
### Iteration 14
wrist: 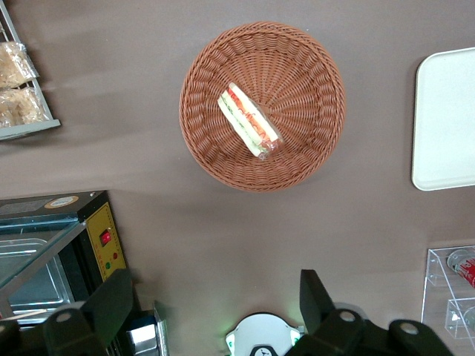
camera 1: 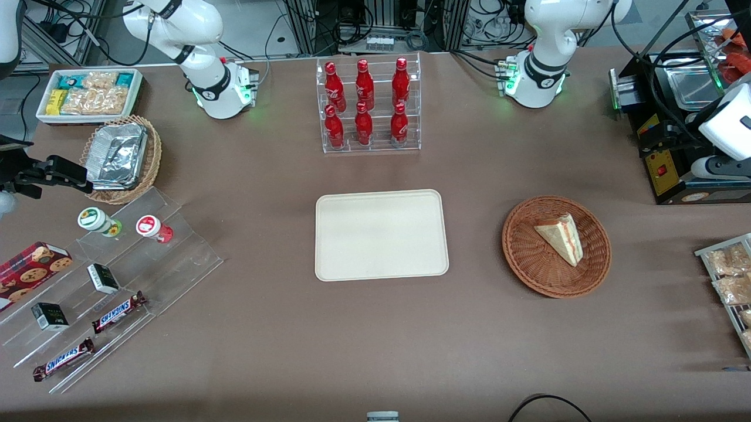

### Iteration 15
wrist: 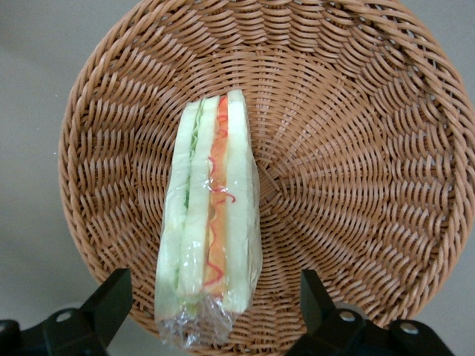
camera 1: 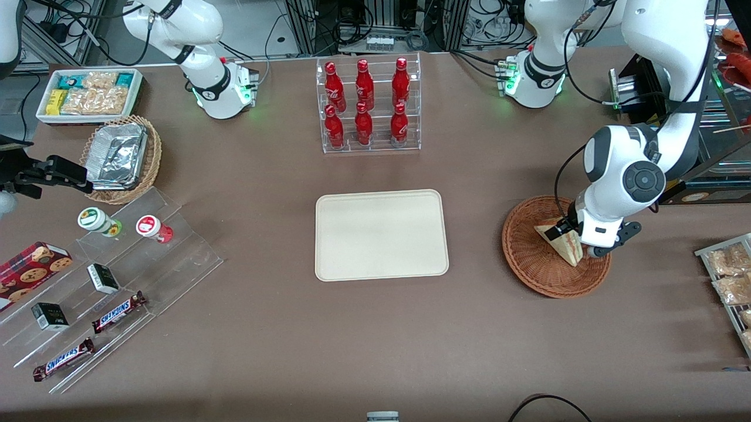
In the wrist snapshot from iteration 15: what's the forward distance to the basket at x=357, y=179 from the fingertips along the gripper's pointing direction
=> Roughly 74 mm.
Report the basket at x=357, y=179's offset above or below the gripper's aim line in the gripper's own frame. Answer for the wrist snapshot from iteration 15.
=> Up: 43 mm.
